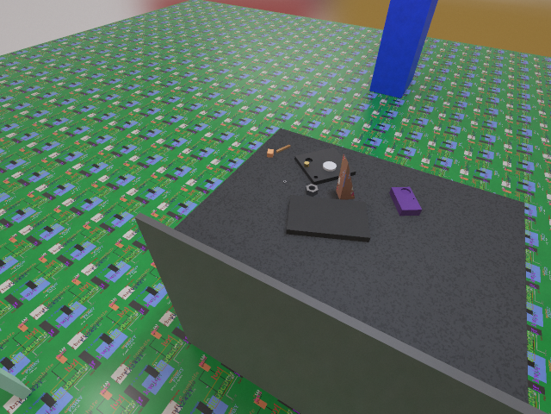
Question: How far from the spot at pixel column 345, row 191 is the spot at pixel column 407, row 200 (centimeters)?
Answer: 21

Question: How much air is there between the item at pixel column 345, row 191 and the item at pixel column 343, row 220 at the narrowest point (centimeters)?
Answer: 2

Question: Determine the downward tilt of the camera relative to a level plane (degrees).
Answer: 45

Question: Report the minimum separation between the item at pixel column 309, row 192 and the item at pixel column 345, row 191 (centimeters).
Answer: 7

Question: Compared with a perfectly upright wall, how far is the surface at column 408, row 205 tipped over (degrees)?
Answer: 88

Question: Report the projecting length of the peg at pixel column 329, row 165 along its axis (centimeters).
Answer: 1

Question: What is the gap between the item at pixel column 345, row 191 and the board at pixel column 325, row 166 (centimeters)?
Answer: 5

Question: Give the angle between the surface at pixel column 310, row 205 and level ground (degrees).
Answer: 0

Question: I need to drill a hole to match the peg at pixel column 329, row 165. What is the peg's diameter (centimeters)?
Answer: 5

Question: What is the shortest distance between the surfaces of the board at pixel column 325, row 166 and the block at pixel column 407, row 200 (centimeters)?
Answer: 14

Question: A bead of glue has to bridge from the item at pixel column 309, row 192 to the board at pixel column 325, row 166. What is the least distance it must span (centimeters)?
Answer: 2

